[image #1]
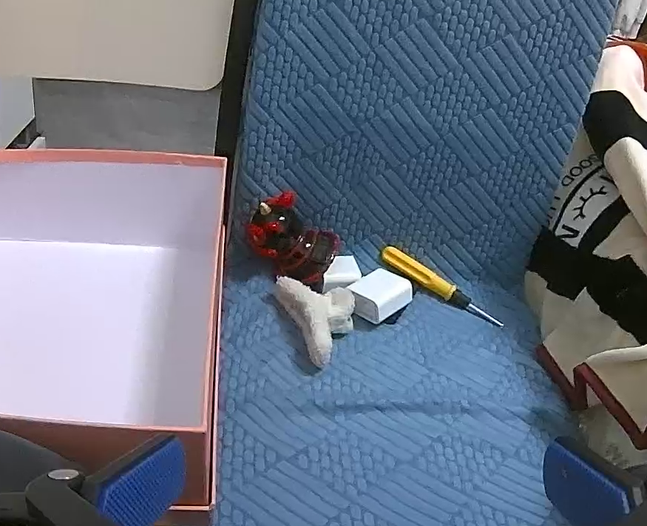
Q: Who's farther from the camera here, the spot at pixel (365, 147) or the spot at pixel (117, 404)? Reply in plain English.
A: Checking the spot at pixel (365, 147) against the spot at pixel (117, 404), the farther from the camera turns out to be the spot at pixel (365, 147).
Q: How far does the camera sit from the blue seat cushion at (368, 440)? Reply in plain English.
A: Along the camera's viewing axis, the blue seat cushion at (368, 440) is 47.3 centimetres out.
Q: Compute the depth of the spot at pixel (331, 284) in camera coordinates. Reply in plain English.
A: Relative to the camera, the spot at pixel (331, 284) sits at a depth of 60.9 centimetres.
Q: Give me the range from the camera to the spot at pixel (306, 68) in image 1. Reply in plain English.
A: Along the camera's viewing axis, the spot at pixel (306, 68) in image 1 is 54.1 centimetres out.
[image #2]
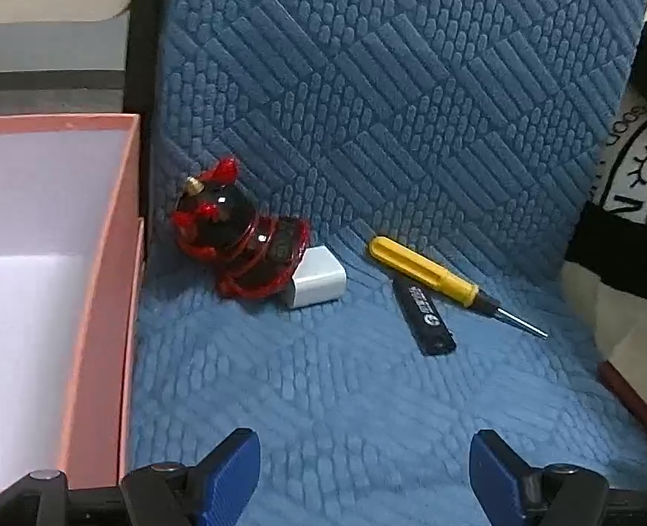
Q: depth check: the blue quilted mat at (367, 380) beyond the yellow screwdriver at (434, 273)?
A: No.
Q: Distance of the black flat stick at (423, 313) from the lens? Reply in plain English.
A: The scene depth at the black flat stick at (423, 313) is 42.4 centimetres.
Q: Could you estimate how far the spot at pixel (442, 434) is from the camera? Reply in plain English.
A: The distance between the lens and the spot at pixel (442, 434) is 33.8 centimetres.
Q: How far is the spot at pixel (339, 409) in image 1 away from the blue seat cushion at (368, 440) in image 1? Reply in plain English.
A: The vector from the spot at pixel (339, 409) in image 1 to the blue seat cushion at (368, 440) in image 1 has a length of 4.0 centimetres.
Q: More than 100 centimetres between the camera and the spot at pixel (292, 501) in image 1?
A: No.
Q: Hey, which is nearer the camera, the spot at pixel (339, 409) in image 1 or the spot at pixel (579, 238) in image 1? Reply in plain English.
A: Comparing the spot at pixel (339, 409) in image 1 and the spot at pixel (579, 238) in image 1, the smaller distance from the camera belongs to the spot at pixel (339, 409) in image 1.
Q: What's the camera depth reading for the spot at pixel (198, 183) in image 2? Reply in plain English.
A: Along the camera's viewing axis, the spot at pixel (198, 183) in image 2 is 37.6 centimetres out.
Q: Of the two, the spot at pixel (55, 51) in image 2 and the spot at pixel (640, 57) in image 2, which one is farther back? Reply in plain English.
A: Checking the spot at pixel (55, 51) in image 2 against the spot at pixel (640, 57) in image 2, the farther from the camera turns out to be the spot at pixel (55, 51) in image 2.
